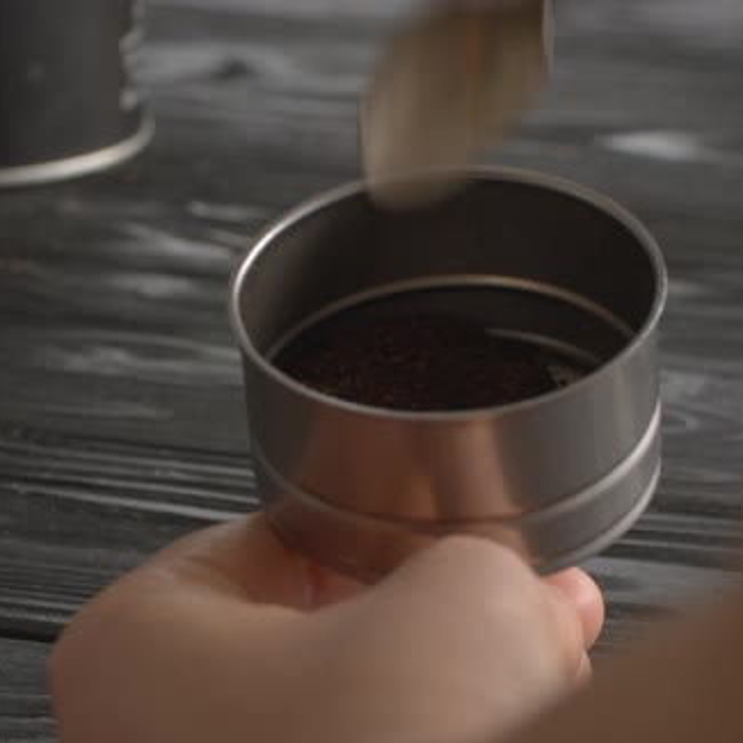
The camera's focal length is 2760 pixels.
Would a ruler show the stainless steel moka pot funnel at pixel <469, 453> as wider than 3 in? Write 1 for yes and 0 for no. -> 0
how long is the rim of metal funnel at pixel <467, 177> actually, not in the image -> Approximately 2.9 in.
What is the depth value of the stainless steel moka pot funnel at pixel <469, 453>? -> Close to 16.3 in.
